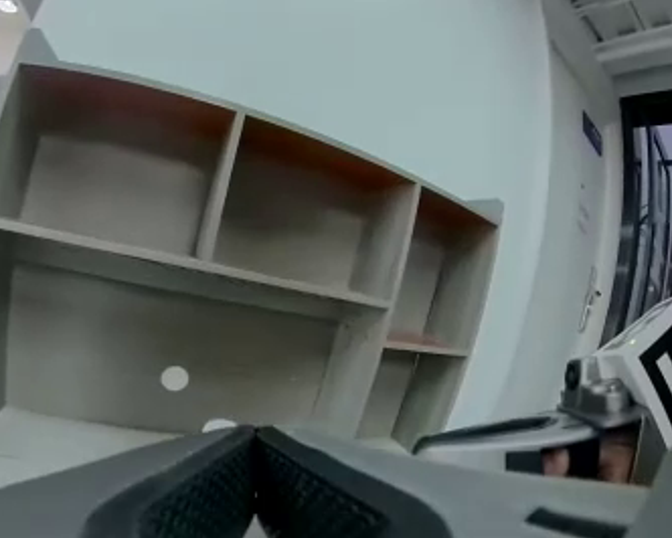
which of the surface at (288, 132) and the surface at (347, 41) does the camera see from farther away
Reply in plain English.

The surface at (347, 41) sits farther back.

Relative to the camera, is the surface at (81, 85) farther off than the surface at (223, 328)?

no

How far back from the lens is the surface at (385, 247), in centimeters? A rough figure will do. Reply in plain English.

The surface at (385, 247) sits about 56 centimetres away.

Find the distance between the surface at (385, 247) and the surface at (347, 41). I need it in centimeters. A rough figure will do. Reply in plain English.

I get 45 centimetres.

Tell me the distance between the surface at (31, 405) and the surface at (288, 132). I need it in centimeters. A rough figure will do. Reply in plain English.

About 63 centimetres apart.

Compute the norm of the vector from the surface at (223, 328) to the surface at (81, 85). I need it in centimeters. A rough figure will do. Reply in plain English.

Estimated: 45 centimetres.

